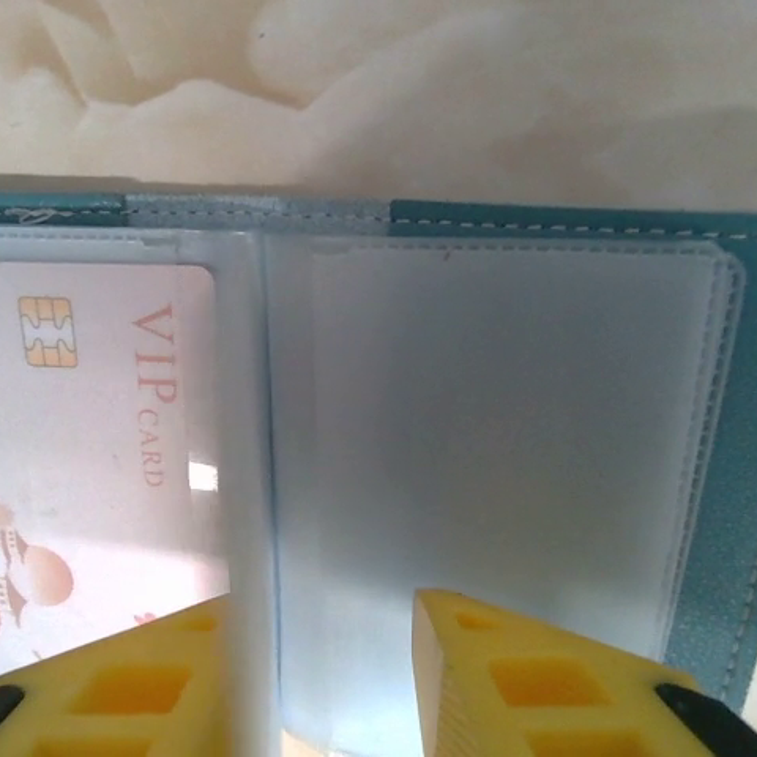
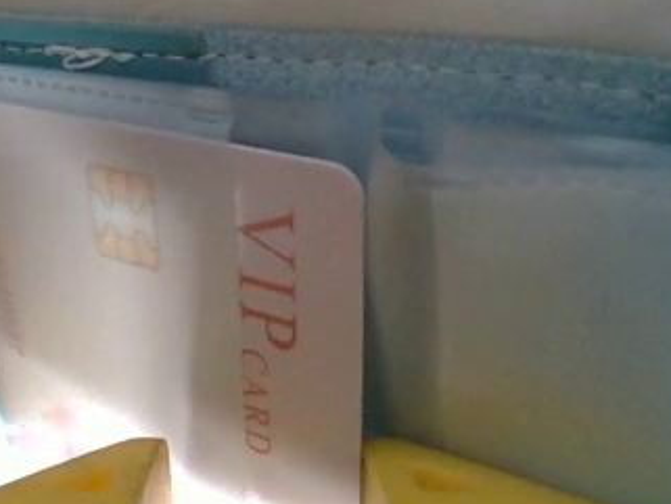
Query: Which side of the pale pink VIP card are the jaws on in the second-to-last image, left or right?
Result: Right
